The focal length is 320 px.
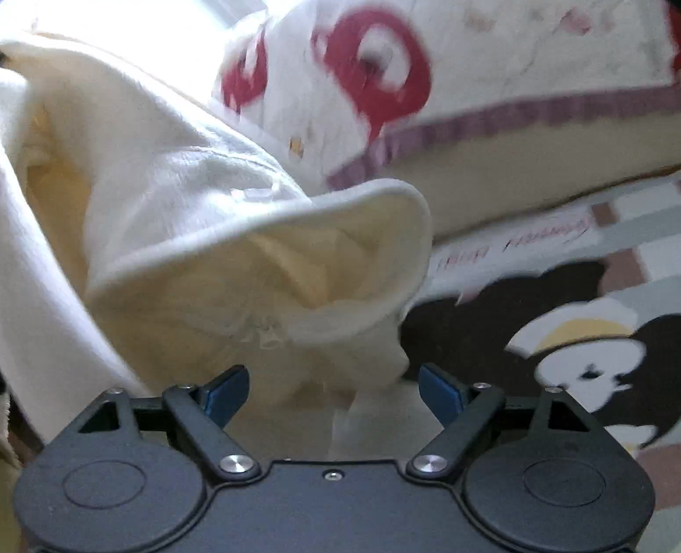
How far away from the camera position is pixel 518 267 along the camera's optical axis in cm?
42.0

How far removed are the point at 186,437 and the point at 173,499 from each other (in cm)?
2.5

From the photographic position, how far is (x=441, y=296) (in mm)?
485

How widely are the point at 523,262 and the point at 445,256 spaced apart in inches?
6.37

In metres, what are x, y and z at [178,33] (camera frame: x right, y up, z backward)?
(-1.228, 1.921, -1.777)

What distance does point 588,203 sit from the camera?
41.1cm

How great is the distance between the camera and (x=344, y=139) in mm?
581

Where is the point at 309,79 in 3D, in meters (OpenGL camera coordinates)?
(-0.055, 0.373, -0.534)

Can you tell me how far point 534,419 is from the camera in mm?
67

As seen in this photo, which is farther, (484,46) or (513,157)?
(513,157)

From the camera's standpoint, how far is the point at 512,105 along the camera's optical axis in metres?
0.405

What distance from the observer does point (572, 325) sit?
292 millimetres

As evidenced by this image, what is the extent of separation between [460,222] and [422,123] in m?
0.208

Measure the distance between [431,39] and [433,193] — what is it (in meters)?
0.284

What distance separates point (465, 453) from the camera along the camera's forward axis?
58mm

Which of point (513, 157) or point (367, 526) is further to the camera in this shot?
point (513, 157)

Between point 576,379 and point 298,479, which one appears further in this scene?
point 576,379

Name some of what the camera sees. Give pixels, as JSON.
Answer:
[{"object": "cream fleece garment", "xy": [171, 202]}]
